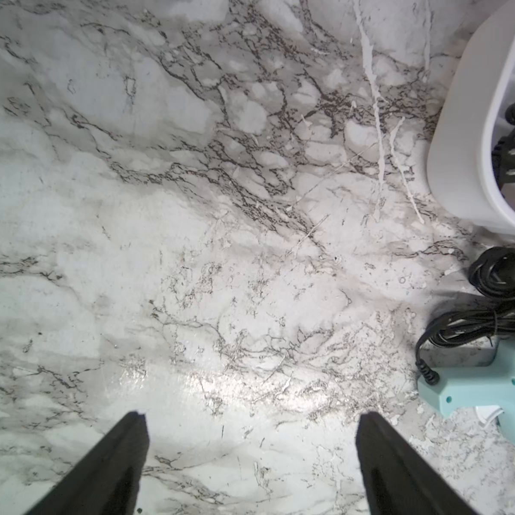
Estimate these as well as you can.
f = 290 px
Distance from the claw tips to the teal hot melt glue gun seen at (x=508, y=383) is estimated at 25 cm.
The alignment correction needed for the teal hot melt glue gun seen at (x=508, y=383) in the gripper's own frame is 21 cm to the right and 10 cm down.
